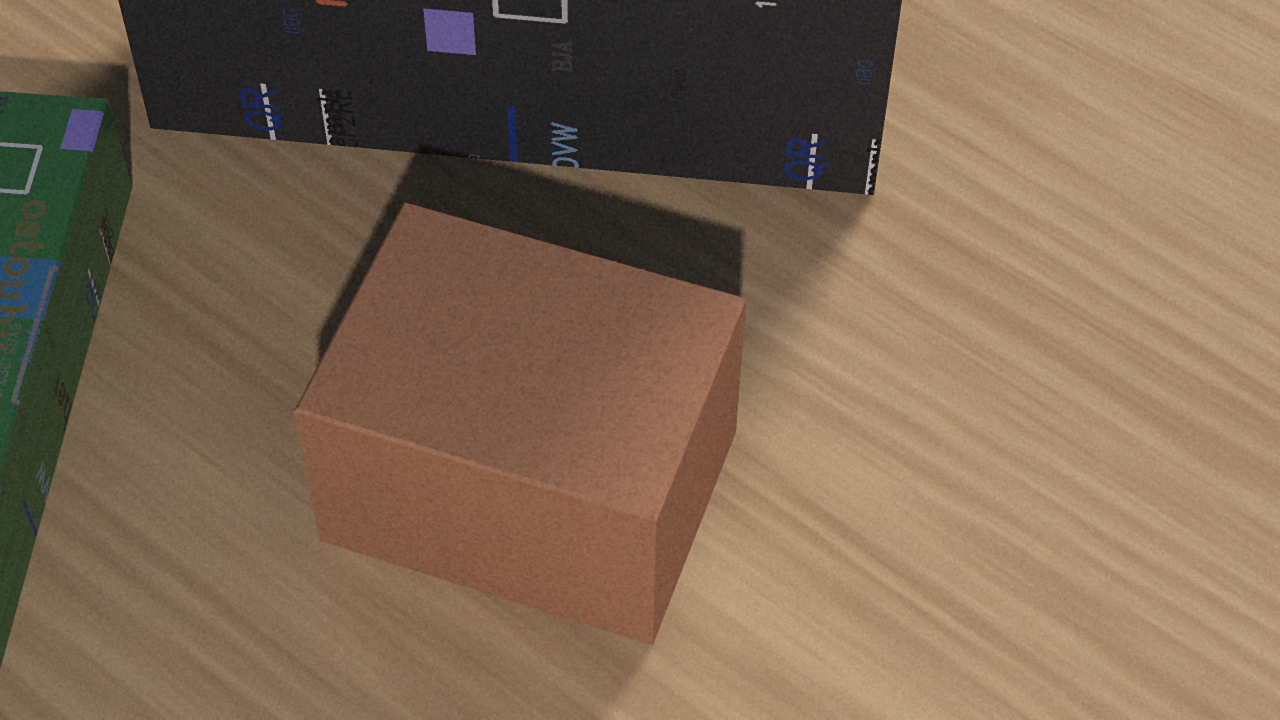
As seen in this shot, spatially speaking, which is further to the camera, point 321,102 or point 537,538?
point 321,102

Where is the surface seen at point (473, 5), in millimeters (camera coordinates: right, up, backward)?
(-43, 91, -588)

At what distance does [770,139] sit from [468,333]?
12.5 centimetres

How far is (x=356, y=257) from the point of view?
619 mm

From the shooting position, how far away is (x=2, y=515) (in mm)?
539

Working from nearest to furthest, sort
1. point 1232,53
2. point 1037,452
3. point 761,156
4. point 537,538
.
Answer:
point 537,538
point 1037,452
point 761,156
point 1232,53

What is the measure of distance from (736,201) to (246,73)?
13.7 centimetres

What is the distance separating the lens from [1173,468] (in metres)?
0.582

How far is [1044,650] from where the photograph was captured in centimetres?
55.2

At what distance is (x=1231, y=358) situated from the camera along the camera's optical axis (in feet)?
1.975

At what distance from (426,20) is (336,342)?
0.107 metres

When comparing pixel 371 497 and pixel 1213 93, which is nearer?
pixel 371 497

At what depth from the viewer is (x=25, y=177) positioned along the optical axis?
1.918 ft

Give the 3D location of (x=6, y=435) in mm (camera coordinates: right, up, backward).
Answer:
(-149, -18, -540)

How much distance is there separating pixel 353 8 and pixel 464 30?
29 mm

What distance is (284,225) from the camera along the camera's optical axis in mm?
625

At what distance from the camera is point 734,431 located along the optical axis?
1.913ft
